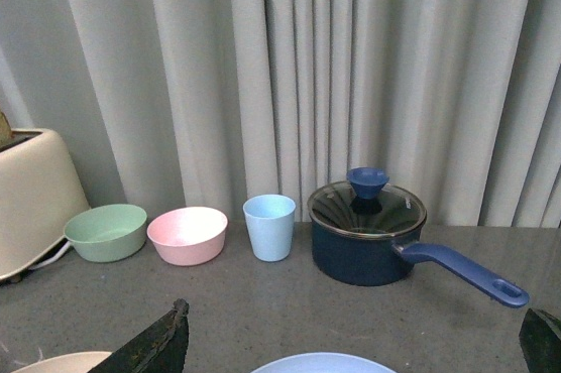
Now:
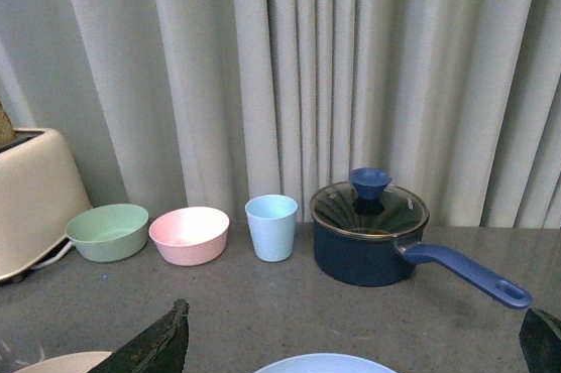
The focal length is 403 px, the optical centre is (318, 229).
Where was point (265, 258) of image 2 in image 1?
[264, 258]
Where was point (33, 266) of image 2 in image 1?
[31, 267]
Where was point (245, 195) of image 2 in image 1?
[243, 195]
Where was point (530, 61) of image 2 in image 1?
[527, 61]
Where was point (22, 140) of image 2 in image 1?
[20, 141]
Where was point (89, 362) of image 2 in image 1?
[88, 362]
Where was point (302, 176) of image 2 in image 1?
[300, 176]
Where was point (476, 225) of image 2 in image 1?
[474, 224]
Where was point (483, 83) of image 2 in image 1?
[481, 82]
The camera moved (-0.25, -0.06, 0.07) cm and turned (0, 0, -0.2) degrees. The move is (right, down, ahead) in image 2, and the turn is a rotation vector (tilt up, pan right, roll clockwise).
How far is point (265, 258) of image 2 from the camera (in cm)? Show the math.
In image 1: (264, 258)
Lens distortion: small
Without the rotation = (264, 258) rotated by (0, 0, 0.2) degrees = (264, 258)
Shift in x = 264 - 265 = -1 px, too small to triangulate
Depth by eye ~ 60.7 cm
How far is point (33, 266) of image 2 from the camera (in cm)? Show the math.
In image 1: (31, 267)
Lens distortion: small
Without the rotation = (31, 267) rotated by (0, 0, 0.2) degrees = (31, 266)
Shift in x = 31 - 33 = -2 px, too small to triangulate
Depth by eye ~ 57.2 cm
